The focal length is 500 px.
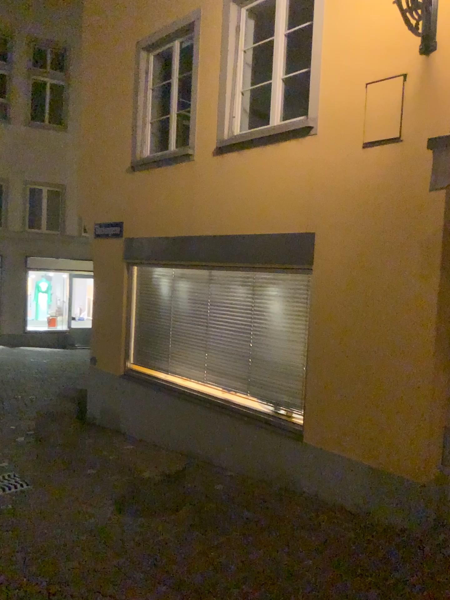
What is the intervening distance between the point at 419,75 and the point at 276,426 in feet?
10.5

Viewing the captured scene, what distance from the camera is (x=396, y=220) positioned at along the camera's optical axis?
3770 millimetres

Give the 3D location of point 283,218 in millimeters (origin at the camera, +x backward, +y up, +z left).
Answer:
(-4621, 698, -551)

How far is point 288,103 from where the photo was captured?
4660 mm

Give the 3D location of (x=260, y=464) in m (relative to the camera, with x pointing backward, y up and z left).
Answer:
(-4.79, -1.64, -0.35)

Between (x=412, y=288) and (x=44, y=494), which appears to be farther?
(x=44, y=494)

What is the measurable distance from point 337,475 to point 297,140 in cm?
293

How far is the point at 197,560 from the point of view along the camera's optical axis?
3309 mm

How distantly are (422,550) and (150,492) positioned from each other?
7.09 ft

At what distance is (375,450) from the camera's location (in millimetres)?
3902

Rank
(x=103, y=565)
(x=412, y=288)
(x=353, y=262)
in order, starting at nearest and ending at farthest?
(x=103, y=565), (x=412, y=288), (x=353, y=262)

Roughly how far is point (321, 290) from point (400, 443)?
1363mm

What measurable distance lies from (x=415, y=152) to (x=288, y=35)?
1900 mm

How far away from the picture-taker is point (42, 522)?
384 cm

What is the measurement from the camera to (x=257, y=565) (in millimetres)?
3234

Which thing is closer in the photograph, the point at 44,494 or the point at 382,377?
the point at 382,377

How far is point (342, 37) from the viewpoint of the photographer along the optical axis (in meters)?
4.15

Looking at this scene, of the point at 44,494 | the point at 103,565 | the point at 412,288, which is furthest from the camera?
the point at 44,494

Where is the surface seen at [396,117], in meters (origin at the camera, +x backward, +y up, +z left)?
(-3.78, 1.33, -1.30)

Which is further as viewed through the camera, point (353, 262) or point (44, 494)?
point (44, 494)

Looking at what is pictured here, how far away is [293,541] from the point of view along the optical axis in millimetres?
3529

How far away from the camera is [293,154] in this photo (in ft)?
14.9

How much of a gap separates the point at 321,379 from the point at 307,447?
24.7 inches
